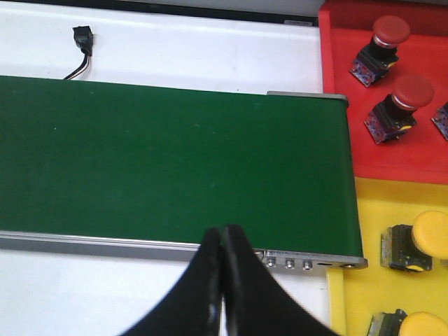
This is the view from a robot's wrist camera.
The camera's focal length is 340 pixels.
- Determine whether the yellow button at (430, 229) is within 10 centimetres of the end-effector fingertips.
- no
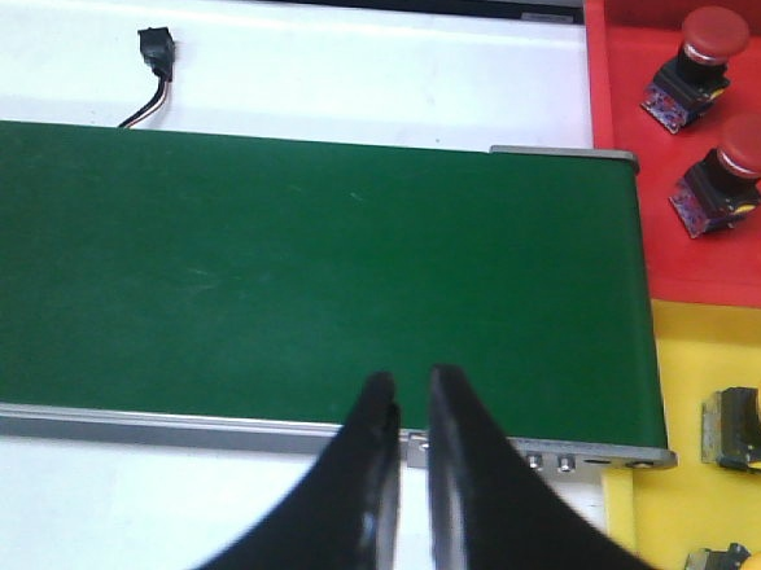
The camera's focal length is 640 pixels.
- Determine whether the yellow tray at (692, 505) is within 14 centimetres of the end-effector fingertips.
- no
